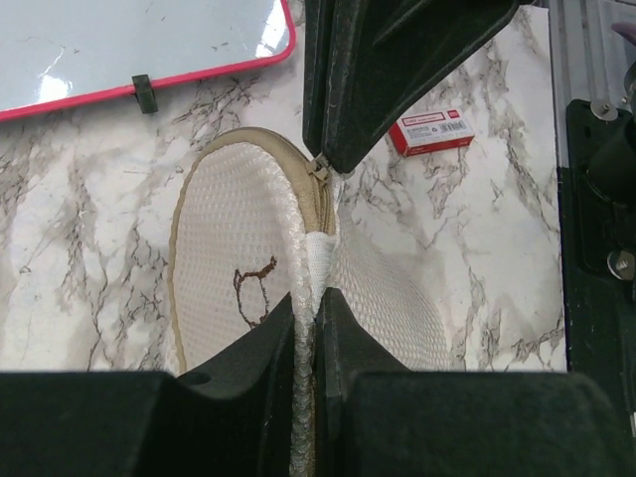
- Tell me whether the laundry bag at x=227, y=249 is closer to the camera than the surface at x=7, y=212. Write 1 for yes and 0 for no.
= 1
- How much is the distance from the surface at x=7, y=212 to the laundry bag at x=227, y=249 in centimetres? Just the number.
= 25.9
- Need the closer of the surface at x=233, y=70 and the surface at x=319, y=334 to the camera.
= surface at x=319, y=334
- In terms of distance to the camera, which is greater: the surface at x=79, y=440 or the surface at x=82, y=109?
= surface at x=82, y=109
- The surface at x=128, y=110 — depth in centimetres? Just the number.
= 39.4
- Range to the surface at x=519, y=156 in centimetres? Just the number.
= 41.2
- how far between the surface at x=233, y=70 and the surface at x=79, y=440
Report lengths in centimetres. Just the number.
= 39.9
